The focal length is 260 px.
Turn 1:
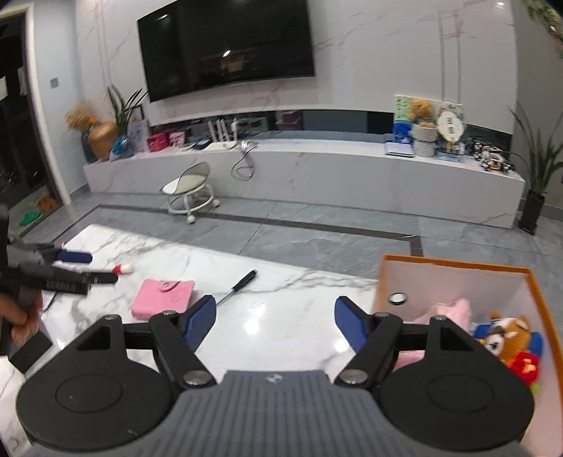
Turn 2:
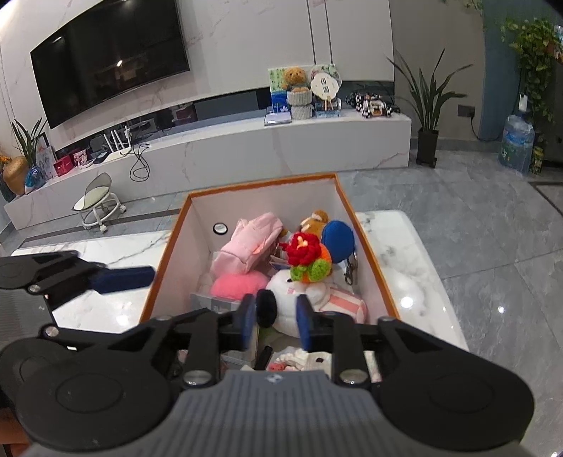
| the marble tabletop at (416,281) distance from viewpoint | 33.4 cm. |
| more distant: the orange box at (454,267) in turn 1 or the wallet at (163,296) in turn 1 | The wallet. |
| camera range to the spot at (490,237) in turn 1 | 107.3 cm. |
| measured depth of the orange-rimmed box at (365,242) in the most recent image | 24.6 cm. |
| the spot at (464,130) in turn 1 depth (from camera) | 119.4 cm. |
